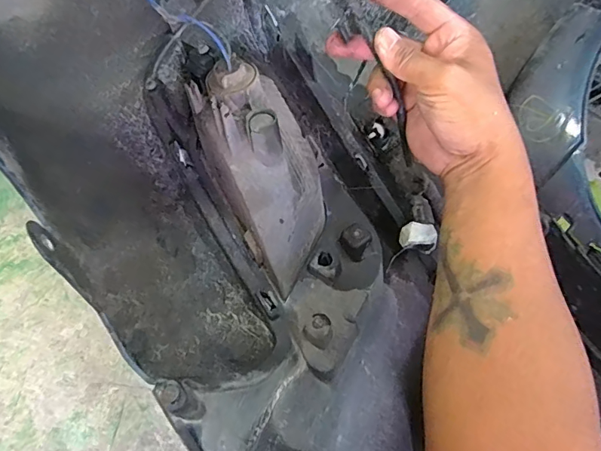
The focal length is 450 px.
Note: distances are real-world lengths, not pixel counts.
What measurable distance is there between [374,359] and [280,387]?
118mm

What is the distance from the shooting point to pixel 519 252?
300 mm

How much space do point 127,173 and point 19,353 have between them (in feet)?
5.19

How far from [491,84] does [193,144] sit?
237mm

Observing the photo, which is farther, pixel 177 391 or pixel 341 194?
pixel 341 194

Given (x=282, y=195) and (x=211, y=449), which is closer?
(x=211, y=449)

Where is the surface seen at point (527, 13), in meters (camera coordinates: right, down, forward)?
(0.237, -0.222, 0.479)

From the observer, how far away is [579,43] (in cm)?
40.9

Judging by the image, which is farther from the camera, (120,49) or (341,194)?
(341,194)

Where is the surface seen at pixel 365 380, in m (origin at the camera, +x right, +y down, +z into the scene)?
(0.060, 0.144, 0.417)

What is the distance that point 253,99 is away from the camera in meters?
0.32

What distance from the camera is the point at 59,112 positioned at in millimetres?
311

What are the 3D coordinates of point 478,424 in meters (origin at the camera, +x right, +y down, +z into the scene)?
(0.103, 0.116, 0.264)

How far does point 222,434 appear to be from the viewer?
28.7 cm

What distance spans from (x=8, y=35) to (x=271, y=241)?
229 mm

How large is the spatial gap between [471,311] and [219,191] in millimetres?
221

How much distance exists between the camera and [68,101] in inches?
12.61

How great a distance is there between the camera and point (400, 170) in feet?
1.55

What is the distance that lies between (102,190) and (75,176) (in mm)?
22

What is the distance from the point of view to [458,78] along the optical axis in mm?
309

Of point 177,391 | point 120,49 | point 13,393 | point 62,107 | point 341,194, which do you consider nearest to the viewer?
point 177,391

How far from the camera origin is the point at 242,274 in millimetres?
362

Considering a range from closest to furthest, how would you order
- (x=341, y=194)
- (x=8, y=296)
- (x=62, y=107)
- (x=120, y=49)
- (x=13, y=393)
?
(x=62, y=107), (x=120, y=49), (x=341, y=194), (x=13, y=393), (x=8, y=296)
